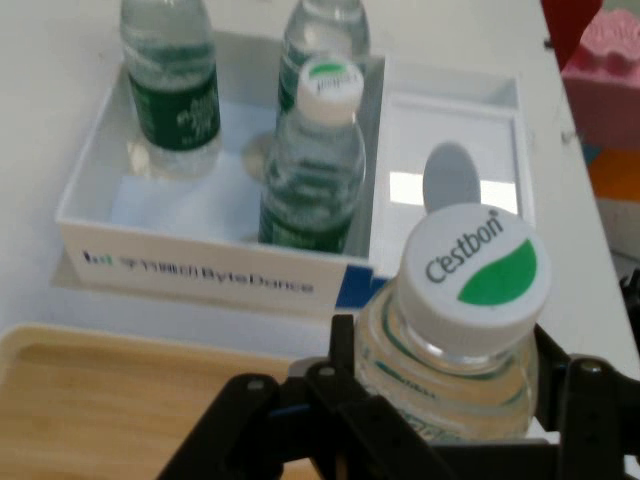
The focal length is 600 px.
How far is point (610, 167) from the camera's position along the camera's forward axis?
1.21 m

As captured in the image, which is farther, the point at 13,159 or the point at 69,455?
the point at 13,159

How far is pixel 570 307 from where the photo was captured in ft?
1.50

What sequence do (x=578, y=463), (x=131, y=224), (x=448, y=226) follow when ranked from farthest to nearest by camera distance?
(x=131, y=224) → (x=448, y=226) → (x=578, y=463)

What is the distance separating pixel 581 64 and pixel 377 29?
1.866ft

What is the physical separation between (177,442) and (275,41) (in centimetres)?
29.7

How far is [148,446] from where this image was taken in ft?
1.21

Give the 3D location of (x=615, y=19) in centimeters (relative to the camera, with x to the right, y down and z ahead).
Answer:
(50.7, -37.9, 104.8)

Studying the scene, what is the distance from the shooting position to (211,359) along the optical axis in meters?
0.40

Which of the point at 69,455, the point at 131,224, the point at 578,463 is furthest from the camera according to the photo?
the point at 131,224

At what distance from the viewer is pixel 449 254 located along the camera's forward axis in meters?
0.14

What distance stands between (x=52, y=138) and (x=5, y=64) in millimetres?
98

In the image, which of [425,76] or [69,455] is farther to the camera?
[425,76]

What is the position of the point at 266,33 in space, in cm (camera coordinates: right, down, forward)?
(-5.2, -19.8, 58.5)

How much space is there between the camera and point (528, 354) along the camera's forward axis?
157mm

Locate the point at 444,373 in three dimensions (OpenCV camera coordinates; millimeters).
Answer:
(31, 34, 154)

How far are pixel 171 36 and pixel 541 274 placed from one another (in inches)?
11.92

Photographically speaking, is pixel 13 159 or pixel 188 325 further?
pixel 13 159

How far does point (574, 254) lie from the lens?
0.48 m

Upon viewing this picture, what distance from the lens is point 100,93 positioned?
1.708 ft

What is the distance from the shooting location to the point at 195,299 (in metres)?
0.43

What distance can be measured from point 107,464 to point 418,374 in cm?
27.4

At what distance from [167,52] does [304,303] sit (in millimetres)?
186
